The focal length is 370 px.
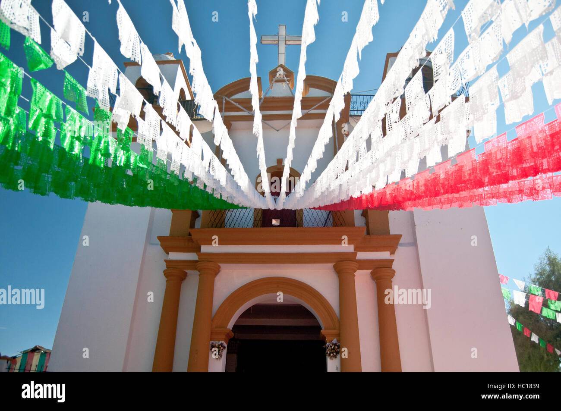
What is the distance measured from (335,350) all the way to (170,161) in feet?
14.9

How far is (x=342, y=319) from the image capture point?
6793mm

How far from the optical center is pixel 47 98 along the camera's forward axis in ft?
8.25

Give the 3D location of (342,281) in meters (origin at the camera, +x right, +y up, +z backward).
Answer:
(1.19, -1.45, -7.11)

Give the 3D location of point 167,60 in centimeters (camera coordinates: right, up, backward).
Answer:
(-304, 390, -996)

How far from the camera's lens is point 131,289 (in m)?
7.65

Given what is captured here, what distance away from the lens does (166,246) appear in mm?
7828

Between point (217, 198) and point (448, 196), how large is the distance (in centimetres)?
302

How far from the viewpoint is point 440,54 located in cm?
231

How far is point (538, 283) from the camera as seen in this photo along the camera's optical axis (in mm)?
15297

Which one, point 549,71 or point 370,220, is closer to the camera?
point 549,71

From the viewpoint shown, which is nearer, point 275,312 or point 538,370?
point 275,312

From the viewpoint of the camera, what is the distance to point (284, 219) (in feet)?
28.9

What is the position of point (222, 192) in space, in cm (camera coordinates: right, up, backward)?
(-82, 18, -520)

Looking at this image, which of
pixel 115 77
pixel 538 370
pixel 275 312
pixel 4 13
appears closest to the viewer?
pixel 4 13

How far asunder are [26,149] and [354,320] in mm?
5751

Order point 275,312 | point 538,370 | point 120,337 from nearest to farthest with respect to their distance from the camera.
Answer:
point 120,337
point 275,312
point 538,370

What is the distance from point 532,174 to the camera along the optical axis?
248 centimetres

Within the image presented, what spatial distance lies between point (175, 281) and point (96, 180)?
14.4 feet

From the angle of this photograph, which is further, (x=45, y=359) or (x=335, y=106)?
(x=45, y=359)

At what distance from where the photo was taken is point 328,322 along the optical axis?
6.93 m

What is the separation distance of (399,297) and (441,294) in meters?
0.79

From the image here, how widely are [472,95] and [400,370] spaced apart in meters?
5.56
